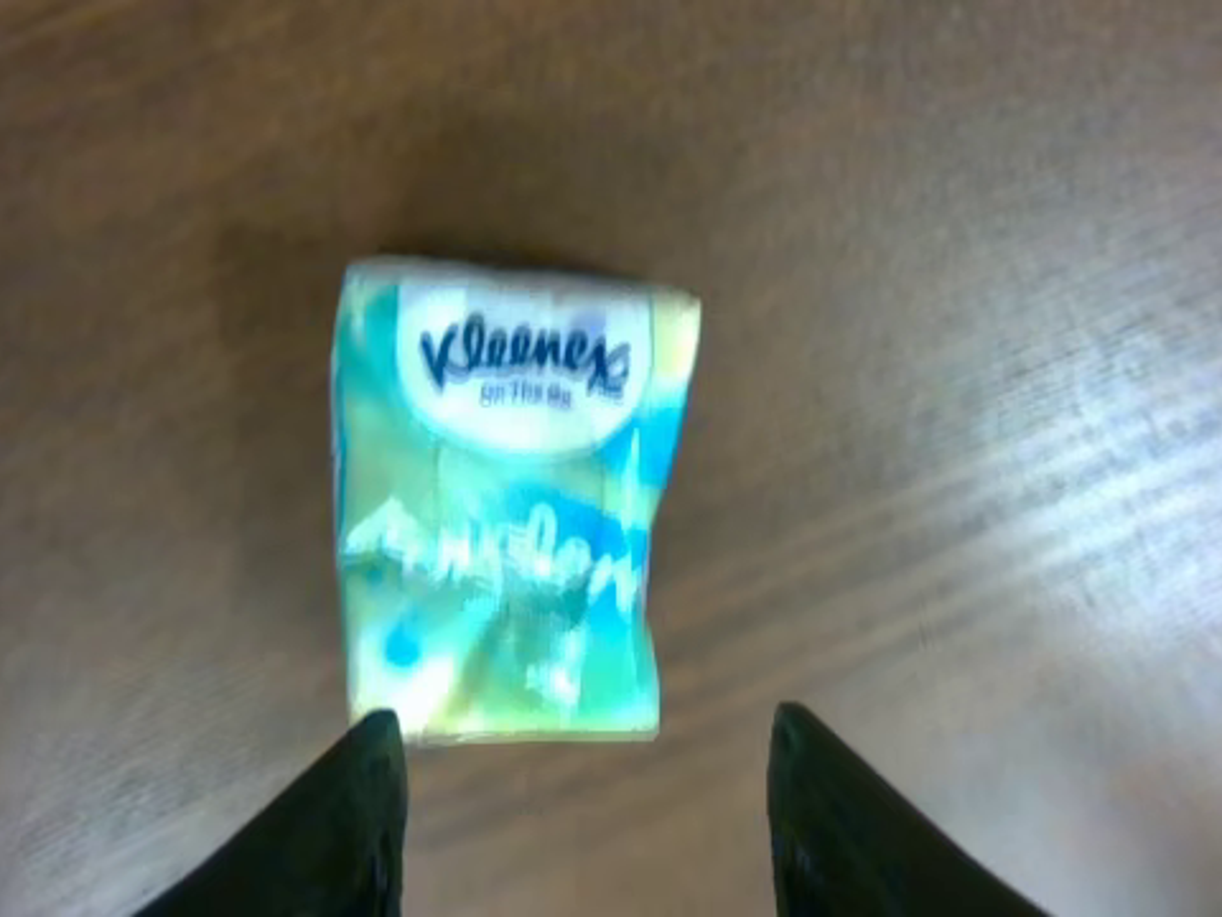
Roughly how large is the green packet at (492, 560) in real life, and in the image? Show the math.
Physical span ≈ 7.3 cm
Endpoints: (474, 737), (523, 273)
Span in the image = √((523 − 474)² + (737 − 273)²) = 467 px
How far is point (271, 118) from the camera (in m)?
0.130
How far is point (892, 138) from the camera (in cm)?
14.6
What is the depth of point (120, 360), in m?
0.136
